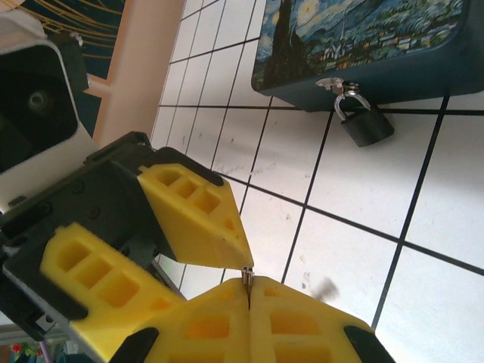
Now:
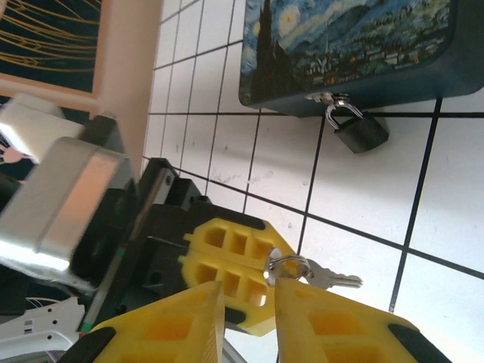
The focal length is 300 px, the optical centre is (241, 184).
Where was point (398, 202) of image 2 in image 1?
[397, 195]
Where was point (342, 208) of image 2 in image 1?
[342, 200]
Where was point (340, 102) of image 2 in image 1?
[350, 92]
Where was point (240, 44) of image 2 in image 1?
[256, 40]
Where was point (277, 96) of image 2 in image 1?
[289, 81]
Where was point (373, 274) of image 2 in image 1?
[366, 266]
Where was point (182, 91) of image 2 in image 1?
[195, 85]
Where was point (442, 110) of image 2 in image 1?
[448, 108]
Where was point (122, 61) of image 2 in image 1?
[139, 52]
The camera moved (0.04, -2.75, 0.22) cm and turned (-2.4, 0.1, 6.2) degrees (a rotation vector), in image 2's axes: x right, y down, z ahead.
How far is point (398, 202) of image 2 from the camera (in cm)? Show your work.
Same point in image 1: (397, 195)
Lens distortion: small
With the camera's turn undone = (397, 195) rotated by (2.4, -0.1, -6.2) degrees = (396, 166)
Shift in y = 166 - 202 = -36 px
Pixels from centre = 166 - 184 = -18 px
Depth = (focal length * move down - pixels from centre * move ahead) / shift = (300 * (-2.75) - (-18) * 0.22) / (-36) = (-825 - (-3.96)) / (-36) = -821.04 / (-36) = 22.8 cm
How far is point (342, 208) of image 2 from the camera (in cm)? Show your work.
Same point in image 1: (342, 200)
Lens distortion: small
With the camera's turn undone = (342, 200) rotated by (2.4, -0.1, -6.2) degrees = (342, 176)
Shift in y = 176 - 208 = -32 px
Pixels from centre = 176 - 184 = -8 px
Depth = (focal length * move down - pixels from centre * move ahead) / shift = (300 * (-2.75) - (-8) * 0.22) / (-32) = (-825 - (-1.76)) / (-32) = -823.24 / (-32) = 25.7 cm
